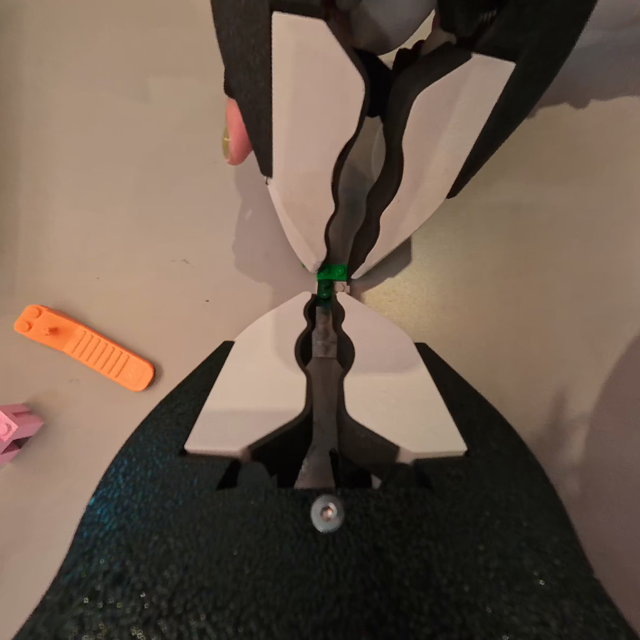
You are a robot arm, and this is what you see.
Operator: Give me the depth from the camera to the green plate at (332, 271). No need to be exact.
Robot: 6 in
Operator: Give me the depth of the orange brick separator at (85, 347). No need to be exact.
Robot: 6 in
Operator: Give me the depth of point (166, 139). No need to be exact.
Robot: 7 in
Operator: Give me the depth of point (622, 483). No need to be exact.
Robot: 5 in
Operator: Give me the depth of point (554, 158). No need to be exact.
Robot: 7 in
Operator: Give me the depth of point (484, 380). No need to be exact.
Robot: 6 in
